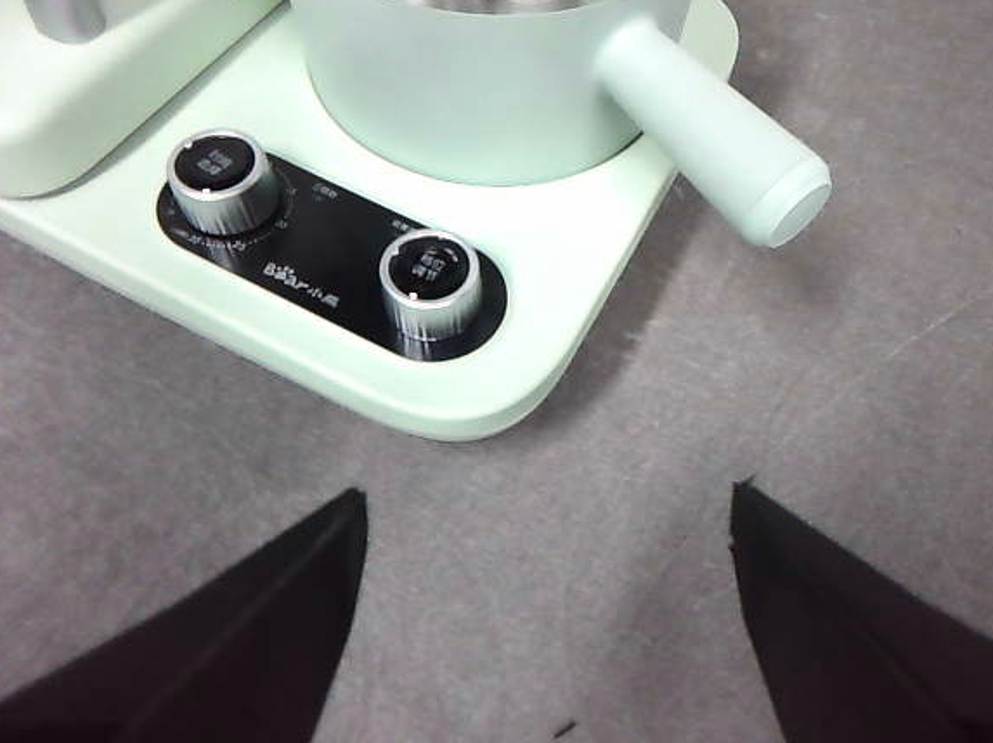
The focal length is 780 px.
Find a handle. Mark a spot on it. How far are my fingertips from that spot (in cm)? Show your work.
Where the fingertips would meet: at (554, 512), depth ≈ 12.3 cm
Handle: at (759, 175), depth ≈ 22.8 cm
Ahead = object depth − fingertip depth = 22.8 − 12.3 = 10.5 cm
Right of the fingertips ≈ 6.1 cm
Down from the fingertips ≈ -7.3 cm
Straight-line distance = √(ahead² + right² + down²) = √(10.5² + 6.1² + (-7.3)²) = 14.2 cm
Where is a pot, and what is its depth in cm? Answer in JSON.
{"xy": [493, 77], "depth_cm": 25.7}
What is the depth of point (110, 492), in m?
0.286
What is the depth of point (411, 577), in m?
0.279
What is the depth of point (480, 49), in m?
0.247
